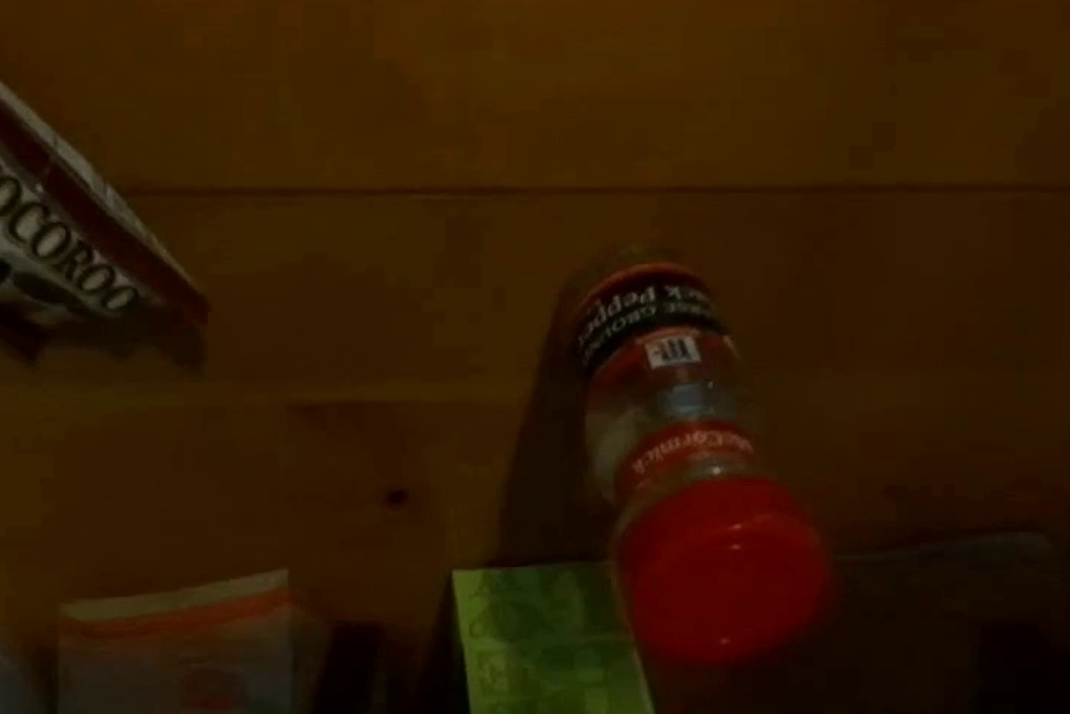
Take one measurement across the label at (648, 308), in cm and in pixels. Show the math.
Physical size ≈ 4.5 cm
Edge pixels: (571, 335), (705, 290)
Apparent size = sqrt((705 - 571)^2 + (335 - 290)^2) = 141 px
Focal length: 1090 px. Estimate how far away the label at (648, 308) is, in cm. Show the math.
Distance = focal length * physical size / apparent size = 1090 * 4.5 / 141 = 34.8 cm
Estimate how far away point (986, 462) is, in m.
0.44
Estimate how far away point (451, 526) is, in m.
0.44
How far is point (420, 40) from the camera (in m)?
0.31
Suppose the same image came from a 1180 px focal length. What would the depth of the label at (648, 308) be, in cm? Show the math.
Distance = focal length * physical size / apparent size = 1180 * 4.5 / 141 = 37.7 cm
